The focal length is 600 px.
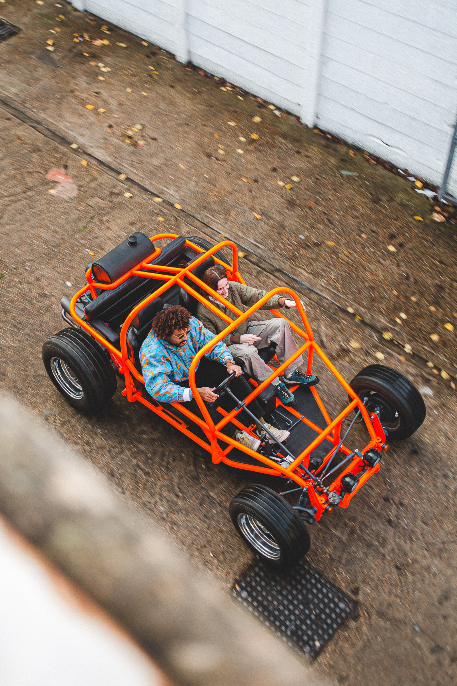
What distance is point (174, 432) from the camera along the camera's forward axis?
17.5 feet

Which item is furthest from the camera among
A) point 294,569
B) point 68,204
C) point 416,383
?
point 68,204

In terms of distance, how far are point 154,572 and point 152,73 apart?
7.04 meters

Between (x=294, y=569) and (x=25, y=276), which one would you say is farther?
(x=25, y=276)

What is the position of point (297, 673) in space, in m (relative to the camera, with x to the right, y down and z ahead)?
(0.48, 2.28, 4.16)

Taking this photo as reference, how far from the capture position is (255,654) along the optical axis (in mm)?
4250

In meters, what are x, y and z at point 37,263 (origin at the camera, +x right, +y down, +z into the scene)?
(-2.05, -0.86, 6.50)

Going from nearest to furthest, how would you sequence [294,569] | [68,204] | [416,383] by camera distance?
[294,569] → [416,383] → [68,204]

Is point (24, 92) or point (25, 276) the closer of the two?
point (25, 276)

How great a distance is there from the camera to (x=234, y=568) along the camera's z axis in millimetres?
4590

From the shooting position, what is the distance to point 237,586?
4.51m

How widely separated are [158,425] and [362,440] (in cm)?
181

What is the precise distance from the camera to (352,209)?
7.31 metres

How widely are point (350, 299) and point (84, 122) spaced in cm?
431

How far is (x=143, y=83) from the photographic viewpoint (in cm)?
857

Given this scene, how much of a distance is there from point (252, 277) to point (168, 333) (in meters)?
2.34

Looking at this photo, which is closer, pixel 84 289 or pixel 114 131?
pixel 84 289

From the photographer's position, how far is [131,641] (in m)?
4.34

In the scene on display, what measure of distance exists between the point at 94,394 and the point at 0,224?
2.90 m

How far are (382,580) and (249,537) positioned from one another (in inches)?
42.0

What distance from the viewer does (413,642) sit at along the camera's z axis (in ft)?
14.1

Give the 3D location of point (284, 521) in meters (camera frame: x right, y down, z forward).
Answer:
(0.38, 1.23, 4.15)

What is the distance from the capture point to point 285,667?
4188 millimetres
